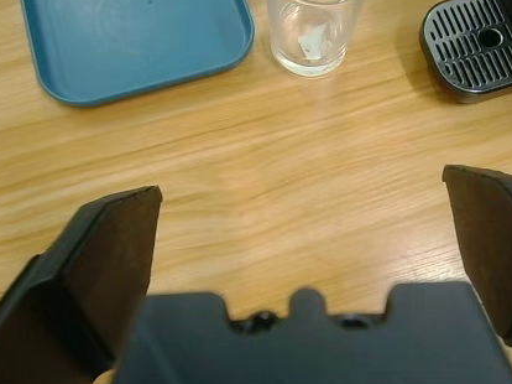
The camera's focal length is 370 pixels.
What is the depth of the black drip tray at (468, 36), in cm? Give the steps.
True size: about 8.4 cm
Edges: (449, 0), (495, 92)
Size in pixels = sqrt((495 - 449)^2 + (92 - 0)^2) = 103 px
Distance = focal length * true size / size in pixels = 370 * 8.4 / 103 = 30.2 cm
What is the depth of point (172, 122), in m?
0.288
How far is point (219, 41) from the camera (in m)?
0.301
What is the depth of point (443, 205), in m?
0.288
